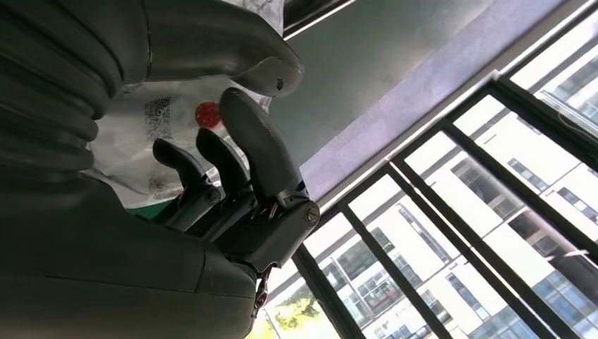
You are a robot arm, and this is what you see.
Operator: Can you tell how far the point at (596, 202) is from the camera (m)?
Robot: It's 1.463 metres away.
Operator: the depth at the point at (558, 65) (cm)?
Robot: It's roughly 168.7 centimetres from the lens.
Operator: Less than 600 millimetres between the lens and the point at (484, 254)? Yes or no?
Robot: no
